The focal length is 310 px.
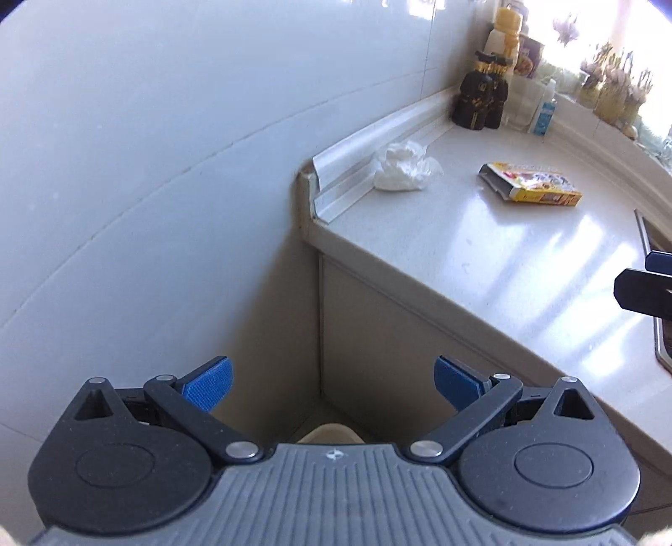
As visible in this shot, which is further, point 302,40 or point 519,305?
point 519,305

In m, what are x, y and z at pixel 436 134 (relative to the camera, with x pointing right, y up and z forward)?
(0.157, 0.228, 0.404)

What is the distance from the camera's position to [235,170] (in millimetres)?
197

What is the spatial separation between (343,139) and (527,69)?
0.508 m

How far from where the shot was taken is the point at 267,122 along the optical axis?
0.630 feet

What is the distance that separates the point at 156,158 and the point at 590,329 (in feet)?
1.280

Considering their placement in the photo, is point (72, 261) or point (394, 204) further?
point (394, 204)

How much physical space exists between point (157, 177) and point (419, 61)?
32.7cm

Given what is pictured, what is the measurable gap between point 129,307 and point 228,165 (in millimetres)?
120

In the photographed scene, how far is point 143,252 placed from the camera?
0.560 feet

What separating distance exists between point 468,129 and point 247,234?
42.3 cm

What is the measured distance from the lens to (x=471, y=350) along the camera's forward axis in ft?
0.826

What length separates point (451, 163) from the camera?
36.1 cm

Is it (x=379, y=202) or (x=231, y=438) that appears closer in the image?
(x=231, y=438)

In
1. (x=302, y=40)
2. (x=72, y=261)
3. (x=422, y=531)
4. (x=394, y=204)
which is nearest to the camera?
(x=422, y=531)

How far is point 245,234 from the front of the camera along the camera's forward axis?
240 millimetres

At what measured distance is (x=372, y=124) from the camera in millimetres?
295

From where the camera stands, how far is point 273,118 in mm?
193

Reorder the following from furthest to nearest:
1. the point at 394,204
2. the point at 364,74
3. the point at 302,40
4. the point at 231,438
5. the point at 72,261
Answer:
the point at 394,204 > the point at 364,74 > the point at 302,40 > the point at 72,261 > the point at 231,438

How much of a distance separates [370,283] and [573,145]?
55.3 centimetres

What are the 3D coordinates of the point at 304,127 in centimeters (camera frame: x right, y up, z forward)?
(-2.1, 12.7, 22.2)

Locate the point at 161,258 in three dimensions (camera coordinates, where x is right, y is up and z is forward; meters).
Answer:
(-0.115, 0.018, 0.186)

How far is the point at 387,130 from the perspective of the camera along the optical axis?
1.012 ft
